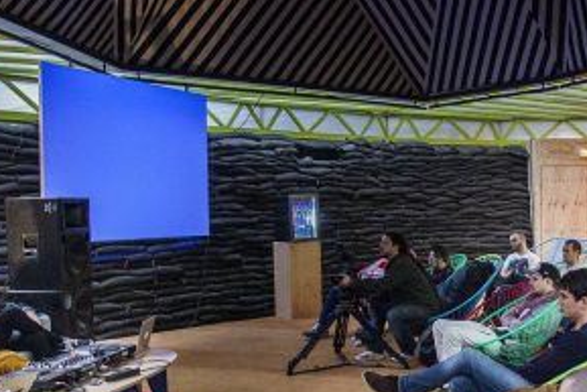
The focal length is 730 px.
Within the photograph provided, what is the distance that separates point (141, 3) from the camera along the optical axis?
22.3 ft

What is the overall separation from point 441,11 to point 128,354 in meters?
4.70

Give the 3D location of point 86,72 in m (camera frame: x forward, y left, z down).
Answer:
(7.27, 1.86, -1.12)

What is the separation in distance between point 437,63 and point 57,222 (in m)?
4.63

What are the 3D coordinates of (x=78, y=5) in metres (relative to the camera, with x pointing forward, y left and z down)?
(6.33, 1.67, -1.51)

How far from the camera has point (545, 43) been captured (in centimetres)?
741

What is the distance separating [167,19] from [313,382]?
3637 mm

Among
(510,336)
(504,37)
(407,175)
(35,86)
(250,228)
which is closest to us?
(510,336)

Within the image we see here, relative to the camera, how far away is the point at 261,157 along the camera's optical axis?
11446 mm

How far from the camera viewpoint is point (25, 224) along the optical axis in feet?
21.6

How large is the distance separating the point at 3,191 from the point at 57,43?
3.00 m

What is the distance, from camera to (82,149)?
7323 mm

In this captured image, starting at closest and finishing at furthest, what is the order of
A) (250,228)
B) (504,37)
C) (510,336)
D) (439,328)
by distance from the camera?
(510,336), (439,328), (504,37), (250,228)

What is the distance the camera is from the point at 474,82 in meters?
8.54

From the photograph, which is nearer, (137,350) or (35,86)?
(137,350)

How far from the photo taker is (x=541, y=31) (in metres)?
7.30

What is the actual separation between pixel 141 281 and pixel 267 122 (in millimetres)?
3357

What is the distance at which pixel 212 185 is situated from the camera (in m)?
11.0

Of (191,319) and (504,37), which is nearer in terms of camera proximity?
(504,37)

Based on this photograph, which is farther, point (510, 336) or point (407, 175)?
point (407, 175)

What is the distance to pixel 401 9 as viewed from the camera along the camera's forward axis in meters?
7.83

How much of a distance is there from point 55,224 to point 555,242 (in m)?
8.95

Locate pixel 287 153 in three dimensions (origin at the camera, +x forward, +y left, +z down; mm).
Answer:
(11713, 39, -649)
